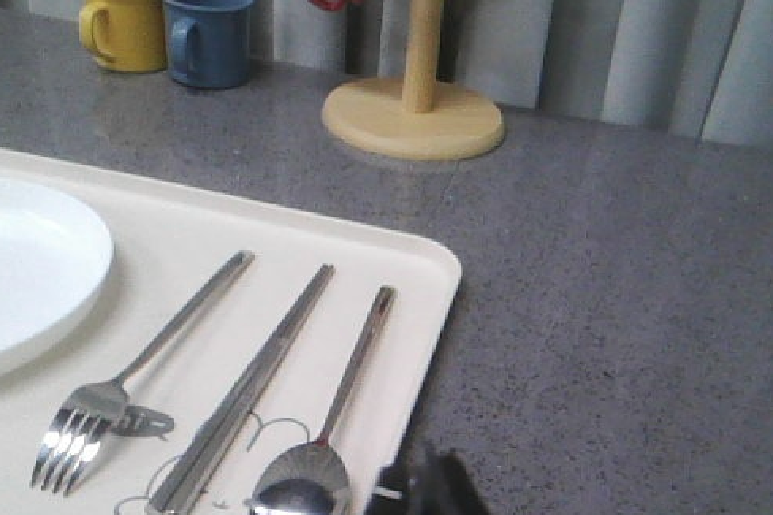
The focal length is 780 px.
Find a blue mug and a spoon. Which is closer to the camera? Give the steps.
Blue mug: at (205, 13), depth ≈ 61.6 cm
Spoon: at (300, 501), depth ≈ 29.9 cm
Comparison: 29.9 < 61.6
Closer to the camera: spoon
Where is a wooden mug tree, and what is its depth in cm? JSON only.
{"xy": [412, 116], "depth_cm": 62.1}
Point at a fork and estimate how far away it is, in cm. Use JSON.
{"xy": [72, 441], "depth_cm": 31.4}
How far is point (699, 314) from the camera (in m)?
0.45
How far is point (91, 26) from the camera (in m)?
0.64
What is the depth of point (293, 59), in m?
0.72
